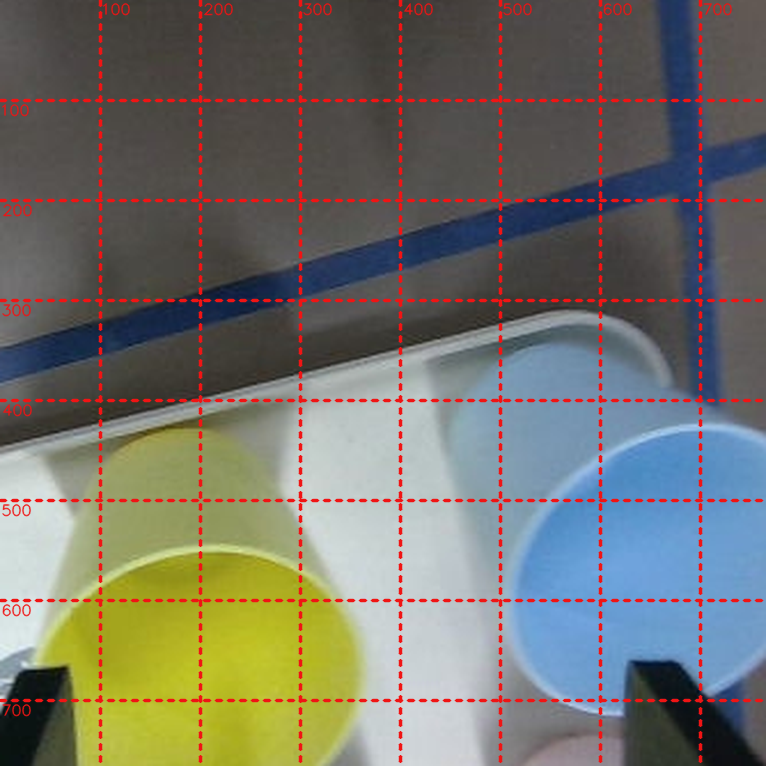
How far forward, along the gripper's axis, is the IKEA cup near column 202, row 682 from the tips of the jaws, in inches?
4.4 in.
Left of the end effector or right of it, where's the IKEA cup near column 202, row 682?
Left.
